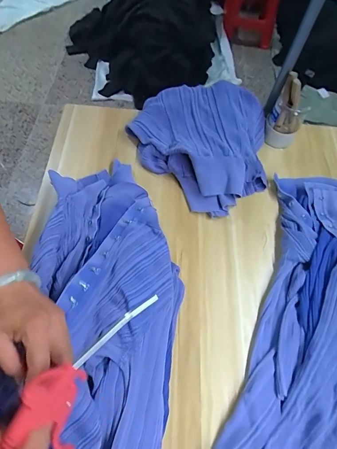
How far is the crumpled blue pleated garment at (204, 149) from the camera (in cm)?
68.6
